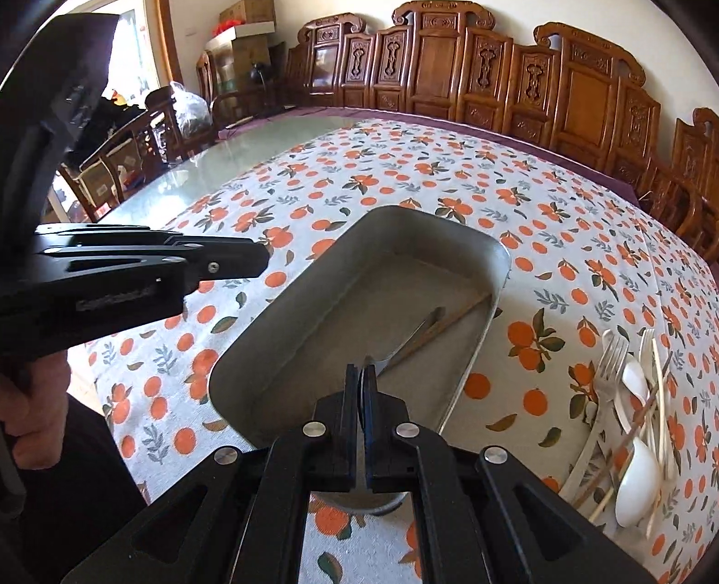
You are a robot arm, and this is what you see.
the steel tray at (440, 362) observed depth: 19 centimetres
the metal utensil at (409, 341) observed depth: 21 centimetres
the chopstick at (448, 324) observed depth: 21 centimetres
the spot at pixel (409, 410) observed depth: 17 centimetres
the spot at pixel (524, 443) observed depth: 14 centimetres
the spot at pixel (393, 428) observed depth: 8 centimetres
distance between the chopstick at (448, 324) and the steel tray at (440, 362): 3 centimetres
